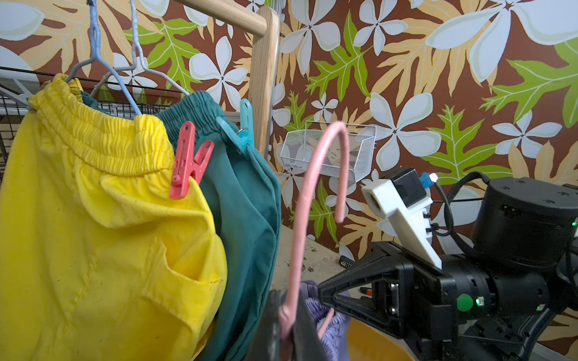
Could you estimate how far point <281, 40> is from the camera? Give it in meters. 0.820 m
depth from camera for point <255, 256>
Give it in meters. 0.201 m
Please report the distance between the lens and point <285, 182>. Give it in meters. 0.933 m
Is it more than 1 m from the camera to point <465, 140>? no
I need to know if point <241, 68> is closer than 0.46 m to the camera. no
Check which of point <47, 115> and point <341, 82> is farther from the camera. point <341, 82>
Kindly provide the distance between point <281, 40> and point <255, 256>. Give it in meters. 0.840 m
